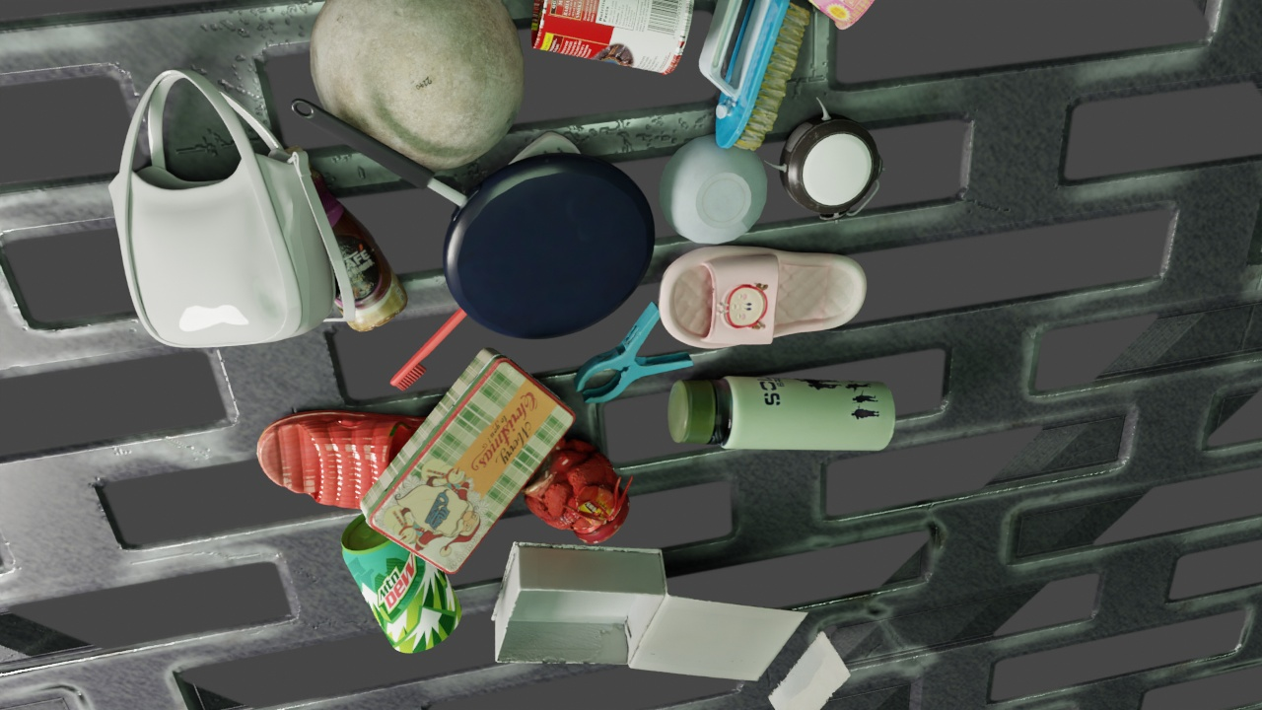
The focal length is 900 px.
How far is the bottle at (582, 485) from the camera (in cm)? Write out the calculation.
Opposite edges: (542, 463), (622, 525)
Actual size across the view ≈ 10.4 cm
Size in the image = √((622 − 542)² + (525 − 463)²) = 101 px
Distance = focal length × actual size / size in the image = 900 × 10.4 / 101 = 92.7 cm
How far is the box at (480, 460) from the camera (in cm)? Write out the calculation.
Opposite edges: (531, 376), (400, 545)
Actual size across the view ≈ 20.9 cm
Size in the image = √((531 − 400)² + (545 − 376)²) = 214 px
Distance = focal length × actual size / size in the image = 900 × 20.9 / 214 = 87.9 cm
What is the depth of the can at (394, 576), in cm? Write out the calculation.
Opposite edges: (361, 515), (435, 646)
Actual size across the view ≈ 15.9 cm
Size in the image = √((435 − 361)² + (646 − 515)²) = 150 px
Distance = focal length × actual size / size in the image = 900 × 15.9 / 150 = 95.4 cm
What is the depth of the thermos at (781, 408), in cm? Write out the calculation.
Opposite edges: (667, 413), (896, 413)
Actual size across the view ≈ 24.1 cm
Size in the image = 896 − 667 = 229 px
Distance = focal length × actual size / size in the image = 900 × 24.1 / 229 = 94.7 cm
